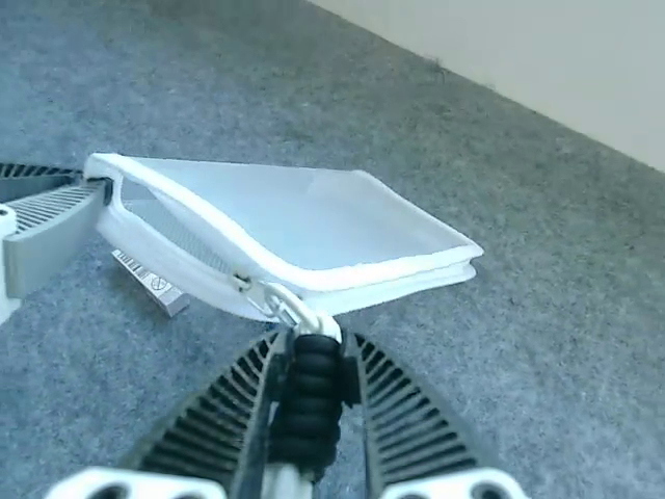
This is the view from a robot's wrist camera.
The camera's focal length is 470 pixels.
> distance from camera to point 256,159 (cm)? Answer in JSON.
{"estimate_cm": 39.0}
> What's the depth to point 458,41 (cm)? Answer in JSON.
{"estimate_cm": 47.3}
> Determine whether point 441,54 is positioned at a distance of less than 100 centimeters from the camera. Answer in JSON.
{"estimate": true}
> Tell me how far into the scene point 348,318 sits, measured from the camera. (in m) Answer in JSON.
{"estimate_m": 0.311}
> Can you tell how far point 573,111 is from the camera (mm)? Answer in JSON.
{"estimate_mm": 451}
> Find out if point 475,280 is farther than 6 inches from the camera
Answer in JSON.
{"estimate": true}
